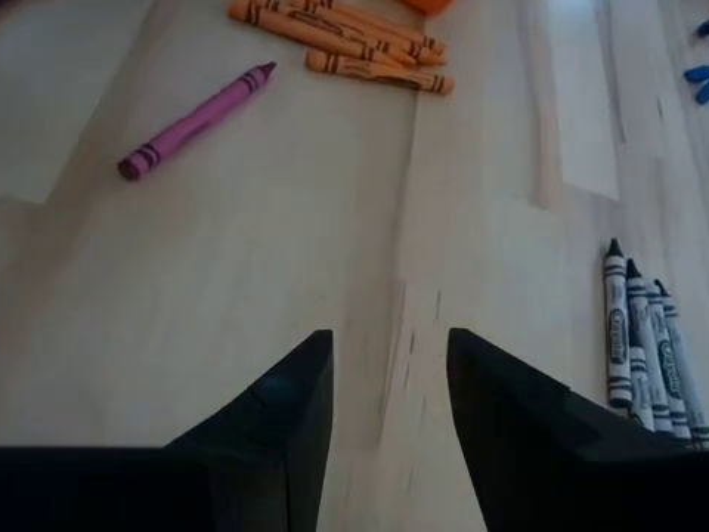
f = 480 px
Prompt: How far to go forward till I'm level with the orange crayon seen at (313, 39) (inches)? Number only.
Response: 6.8

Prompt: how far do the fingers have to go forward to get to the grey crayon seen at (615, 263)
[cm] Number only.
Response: 13.8

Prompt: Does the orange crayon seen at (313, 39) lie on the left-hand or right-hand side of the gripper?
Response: left

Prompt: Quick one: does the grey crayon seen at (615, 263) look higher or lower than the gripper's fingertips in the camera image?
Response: higher

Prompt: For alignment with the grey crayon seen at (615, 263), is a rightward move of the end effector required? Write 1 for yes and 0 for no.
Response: 1

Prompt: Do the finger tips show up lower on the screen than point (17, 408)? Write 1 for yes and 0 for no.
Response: 0

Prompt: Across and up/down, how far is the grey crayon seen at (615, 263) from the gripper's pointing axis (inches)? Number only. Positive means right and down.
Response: [5.1, 1.2]

